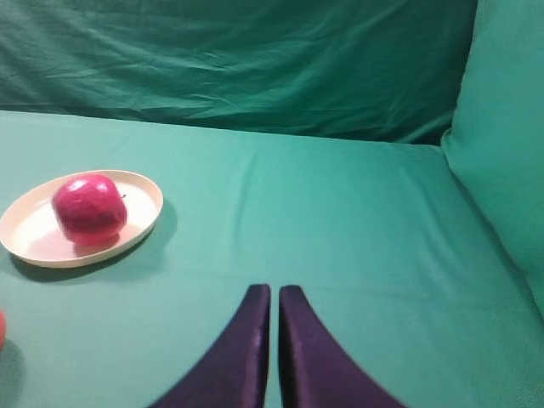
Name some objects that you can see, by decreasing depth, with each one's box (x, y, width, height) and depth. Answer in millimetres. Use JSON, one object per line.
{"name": "beige plate", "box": [0, 170, 163, 98], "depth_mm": 514}
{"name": "red apple", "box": [52, 174, 76, 72], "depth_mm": 454}

